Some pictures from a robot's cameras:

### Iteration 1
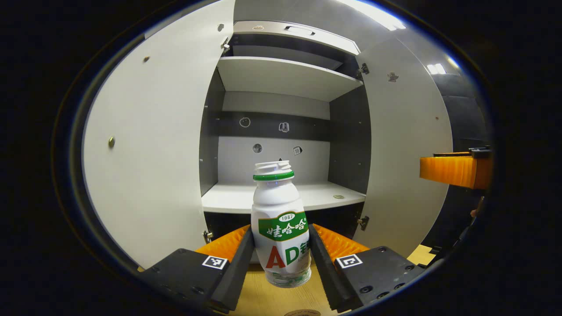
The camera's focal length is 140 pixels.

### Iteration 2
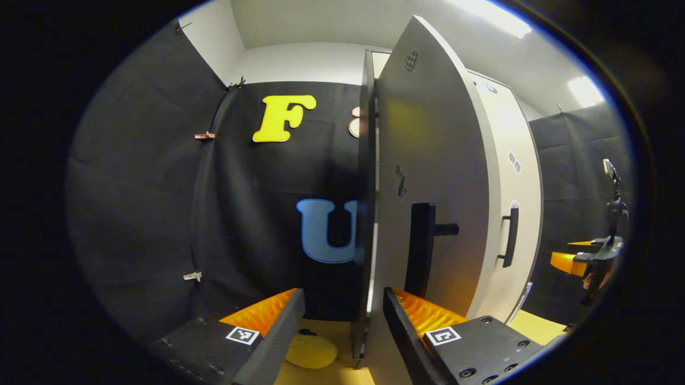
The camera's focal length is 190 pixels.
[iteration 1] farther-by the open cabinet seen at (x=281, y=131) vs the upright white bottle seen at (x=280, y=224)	47 centimetres
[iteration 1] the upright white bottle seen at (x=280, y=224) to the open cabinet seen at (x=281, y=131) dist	51 centimetres
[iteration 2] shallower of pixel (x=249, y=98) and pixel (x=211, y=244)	pixel (x=211, y=244)
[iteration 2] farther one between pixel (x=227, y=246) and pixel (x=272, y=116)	pixel (x=272, y=116)
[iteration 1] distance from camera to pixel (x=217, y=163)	52 centimetres
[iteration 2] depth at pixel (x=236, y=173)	74 centimetres
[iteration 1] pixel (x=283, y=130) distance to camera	57 centimetres
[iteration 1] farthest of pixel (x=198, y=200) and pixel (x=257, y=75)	pixel (x=257, y=75)
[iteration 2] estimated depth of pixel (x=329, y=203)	77 centimetres
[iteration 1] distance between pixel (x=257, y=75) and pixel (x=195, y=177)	42 centimetres
